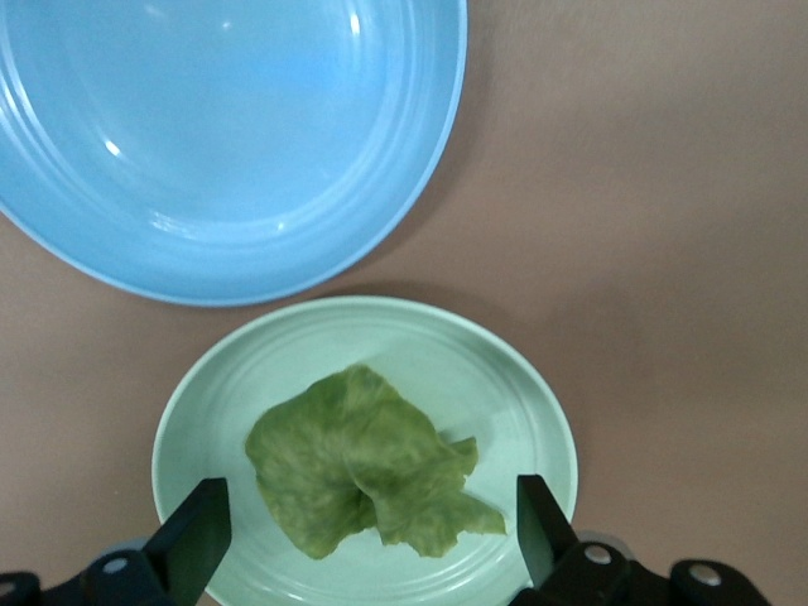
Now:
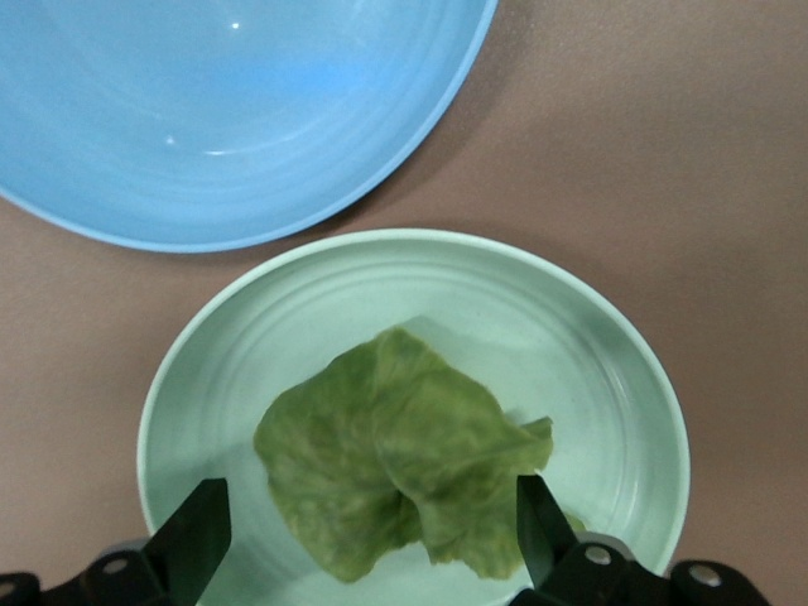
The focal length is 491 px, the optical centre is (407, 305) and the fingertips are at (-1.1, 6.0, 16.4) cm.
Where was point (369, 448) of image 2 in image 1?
[338, 457]
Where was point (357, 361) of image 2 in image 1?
[331, 388]
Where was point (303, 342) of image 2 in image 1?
[288, 371]
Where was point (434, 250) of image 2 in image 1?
[394, 310]
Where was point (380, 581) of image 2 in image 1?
[342, 557]
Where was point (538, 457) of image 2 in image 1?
[466, 466]
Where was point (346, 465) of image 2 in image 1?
[320, 469]
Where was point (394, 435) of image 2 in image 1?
[358, 448]
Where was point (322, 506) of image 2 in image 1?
[299, 500]
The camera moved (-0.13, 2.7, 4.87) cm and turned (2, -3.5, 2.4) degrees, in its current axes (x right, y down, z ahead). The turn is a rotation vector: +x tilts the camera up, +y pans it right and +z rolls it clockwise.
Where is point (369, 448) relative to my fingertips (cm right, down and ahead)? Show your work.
Match in image 1: (338, 457)
Lens distortion: small
Without the rotation = (338, 457) rotated by (-2, 3.5, -2.4) degrees = (375, 477)
Shift in y = 477 - 448 = 29 px
Pixels from centre = 477 - 305 = 172 px
Depth = (focal length × move down - pixels from centre × move ahead) / shift = (491 × 2.7 - 172 × 4.87) / 29 = (1325.7 - 837.64) / 29 = 488.06 / 29 = 16.8 cm
Right of the camera = (x - centre x) × depth / focal length = (369 - 407) × 16.8 / 491 = -1.3 cm
Down from the camera = (y - centre y) × depth / focal length = (448 - 305) × 16.8 / 491 = 4.9 cm
From the fingertips = (right, down, depth) - fingertips = (-1.3, 4.9, 16.8) - (-1.1, 6.0, 16.4) = (-0.2, -1.1, 0.4) cm
Between the fingers? maybe
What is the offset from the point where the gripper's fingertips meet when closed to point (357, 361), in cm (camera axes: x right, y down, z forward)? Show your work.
Match in image 1: (331, 388)
Lens distortion: small
Without the rotation = (331, 388) rotated by (-2, 3.5, -2.4) degrees = (365, 408)
Shift in y = 408 - 361 = 47 px
Pixels from centre = 408 - 305 = 103 px
Depth = (focal length × move down - pixels from centre × move ahead) / shift = (491 × 2.7 - 103 × 4.87) / 47 = (1325.7 - 501.61) / 47 = 824.09 / 47 = 17.5 cm
Right of the camera = (x - centre x) × depth / focal length = (357 - 407) × 17.5 / 491 = -1.8 cm
Down from the camera = (y - centre y) × depth / focal length = (361 - 305) × 17.5 / 491 = 2.0 cm
From the fingertips = (right, down, depth) - fingertips = (-1.8, 2.0, 17.5) - (-1.1, 6.0, 16.4) = (-0.7, -4.0, 1.1) cm
Between the fingers? no
